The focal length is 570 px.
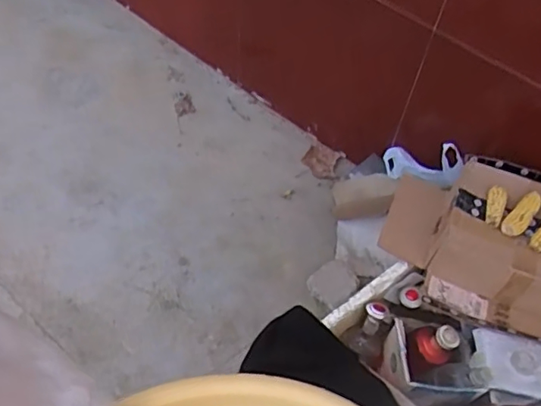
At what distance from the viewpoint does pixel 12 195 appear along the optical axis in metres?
1.672

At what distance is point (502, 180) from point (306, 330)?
57.3 cm

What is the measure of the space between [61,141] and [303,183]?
2.505 ft

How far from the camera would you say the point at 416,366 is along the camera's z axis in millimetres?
1189

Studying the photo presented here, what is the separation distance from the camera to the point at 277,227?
168.1 centimetres

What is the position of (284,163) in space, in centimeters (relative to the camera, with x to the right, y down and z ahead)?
(4.5, -12.8, 182.4)

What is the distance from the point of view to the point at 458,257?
1225mm

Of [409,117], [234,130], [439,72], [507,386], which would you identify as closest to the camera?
[507,386]

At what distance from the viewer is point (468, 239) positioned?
1.205m

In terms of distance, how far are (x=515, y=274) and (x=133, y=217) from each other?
103.3 centimetres

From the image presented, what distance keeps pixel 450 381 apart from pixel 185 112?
3.948 ft

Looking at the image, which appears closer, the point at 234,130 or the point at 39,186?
the point at 39,186

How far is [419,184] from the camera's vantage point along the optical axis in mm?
1519

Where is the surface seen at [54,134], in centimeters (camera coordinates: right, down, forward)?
(-67.2, -21.4, 176.4)

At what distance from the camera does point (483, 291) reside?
4.003ft

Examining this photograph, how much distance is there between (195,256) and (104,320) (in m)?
0.297

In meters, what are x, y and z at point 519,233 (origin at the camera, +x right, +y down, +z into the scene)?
(0.525, 0.065, 1.194)

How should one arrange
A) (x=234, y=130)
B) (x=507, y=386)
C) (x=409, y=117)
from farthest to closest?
(x=234, y=130) → (x=409, y=117) → (x=507, y=386)

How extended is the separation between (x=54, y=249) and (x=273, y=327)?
810 millimetres

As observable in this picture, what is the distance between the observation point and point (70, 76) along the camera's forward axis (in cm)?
189.6

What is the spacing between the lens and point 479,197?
1.261 metres

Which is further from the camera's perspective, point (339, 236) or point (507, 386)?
point (339, 236)
